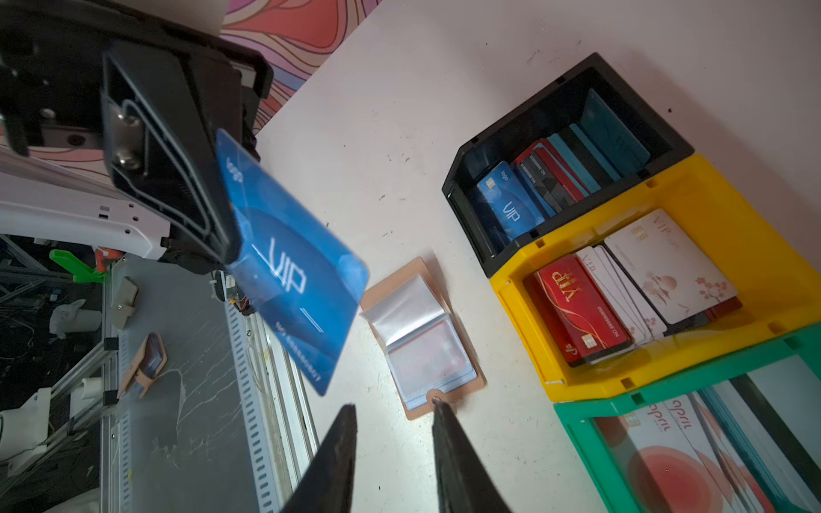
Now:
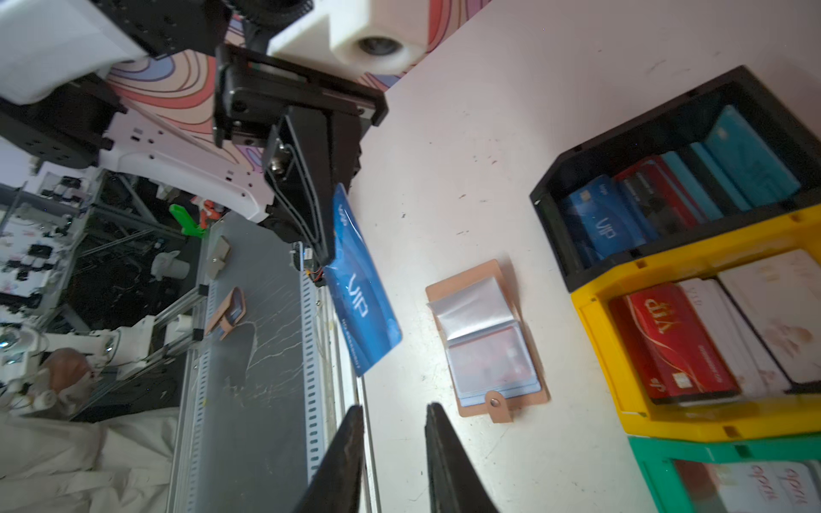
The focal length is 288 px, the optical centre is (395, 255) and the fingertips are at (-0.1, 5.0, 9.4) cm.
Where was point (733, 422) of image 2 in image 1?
[628, 373]
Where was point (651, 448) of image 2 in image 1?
[572, 411]
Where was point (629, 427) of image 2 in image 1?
[552, 395]
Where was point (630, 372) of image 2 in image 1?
[546, 344]
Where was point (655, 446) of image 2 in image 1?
[575, 408]
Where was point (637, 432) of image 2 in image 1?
[559, 399]
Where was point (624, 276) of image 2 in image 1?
[532, 254]
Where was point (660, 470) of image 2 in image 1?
[581, 429]
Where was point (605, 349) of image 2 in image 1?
[524, 325]
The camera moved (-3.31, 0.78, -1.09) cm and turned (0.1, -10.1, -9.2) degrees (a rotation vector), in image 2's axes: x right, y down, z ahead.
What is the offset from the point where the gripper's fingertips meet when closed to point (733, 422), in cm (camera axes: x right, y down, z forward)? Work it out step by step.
Match in image 1: (628, 373)
Lens distortion: small
With the camera's turn undone = (628, 373) rotated by (-0.1, 10.1, 9.2) degrees = (699, 441)
Disparity in x = 699 − 733 = -34 px
Pixels from centre = 699 − 395 = 304 px
Depth = (focal length × move right − pixels from centre × move ahead) ÷ disparity = (288 × (-3.31) − 304 × (-1.09)) ÷ (-34) = (-953.28 − (-331.36)) ÷ (-34) = -621.92 ÷ (-34) = 18.3 cm
Right of the camera ≈ 21.6 cm
Down from the camera ≈ 9.9 cm
Offset = (right, down, depth) − fingertips = (21.6, 9.9, 18.3) − (-0.1, 5.0, 9.4) = (21.7, 4.9, 8.9) cm
Between the fingers? no
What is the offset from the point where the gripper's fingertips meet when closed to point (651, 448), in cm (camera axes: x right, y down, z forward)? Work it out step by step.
Match in image 1: (572, 411)
Lens distortion: small
With the camera's turn undone = (572, 411) rotated by (-0.1, 10.1, 9.2) degrees = (618, 466)
Disparity in x = 618 − 651 = -33 px
Pixels from centre = 618 − 395 = 223 px
Depth = (focal length × move right − pixels from centre × move ahead) ÷ disparity = (288 × (-3.31) − 223 × (-1.09)) ÷ (-33) = (-953.28 − (-243.07)) ÷ (-33) = -710.21 ÷ (-33) = 21.5 cm
Right of the camera ≈ 19.2 cm
Down from the camera ≈ 13.5 cm
Offset = (right, down, depth) − fingertips = (19.2, 13.5, 21.5) − (-0.1, 5.0, 9.4) = (19.3, 8.5, 12.1) cm
Between the fingers? no
